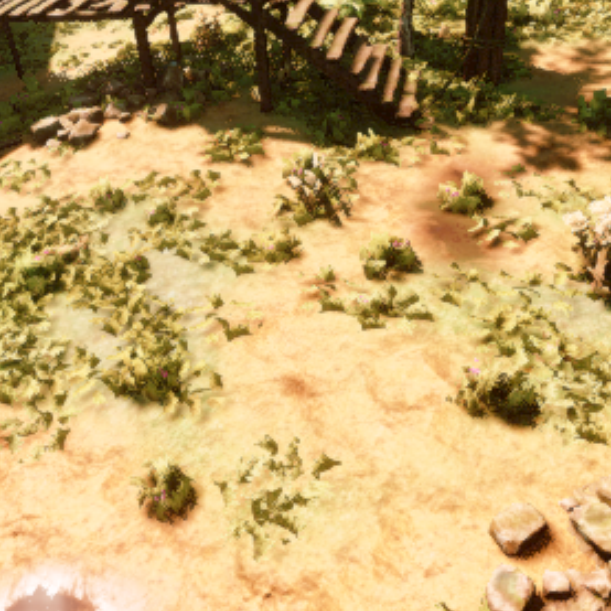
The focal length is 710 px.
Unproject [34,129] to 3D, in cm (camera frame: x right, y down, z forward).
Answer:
(-441, -286, 1071)

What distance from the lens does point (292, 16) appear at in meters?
10.5

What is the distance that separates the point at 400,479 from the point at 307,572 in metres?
1.15

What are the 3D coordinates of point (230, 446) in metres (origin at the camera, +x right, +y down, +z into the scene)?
(-0.73, 1.27, 6.63)

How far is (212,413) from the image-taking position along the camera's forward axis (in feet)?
22.7

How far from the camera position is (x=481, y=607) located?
18.2 ft

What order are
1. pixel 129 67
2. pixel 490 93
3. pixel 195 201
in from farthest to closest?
1. pixel 129 67
2. pixel 490 93
3. pixel 195 201

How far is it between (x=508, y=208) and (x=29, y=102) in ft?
27.8

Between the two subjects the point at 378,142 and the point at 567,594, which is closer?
the point at 567,594

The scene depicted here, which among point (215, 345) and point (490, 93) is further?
point (490, 93)

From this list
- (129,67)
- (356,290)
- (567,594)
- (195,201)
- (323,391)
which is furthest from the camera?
(129,67)

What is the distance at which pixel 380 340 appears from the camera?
7644 millimetres

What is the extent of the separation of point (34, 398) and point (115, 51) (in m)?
9.44

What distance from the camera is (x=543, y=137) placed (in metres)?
10.8

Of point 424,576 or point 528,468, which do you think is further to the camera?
point 528,468

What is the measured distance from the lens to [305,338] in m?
7.70

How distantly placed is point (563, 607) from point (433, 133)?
23.7 feet

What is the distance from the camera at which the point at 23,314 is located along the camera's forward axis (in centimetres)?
802

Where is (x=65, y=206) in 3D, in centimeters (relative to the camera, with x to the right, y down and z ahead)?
(-343, -142, 956)

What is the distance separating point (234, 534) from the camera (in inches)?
234

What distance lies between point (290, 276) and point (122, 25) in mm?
10230

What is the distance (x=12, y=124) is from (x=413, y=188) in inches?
270

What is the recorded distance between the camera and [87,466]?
21.3 ft
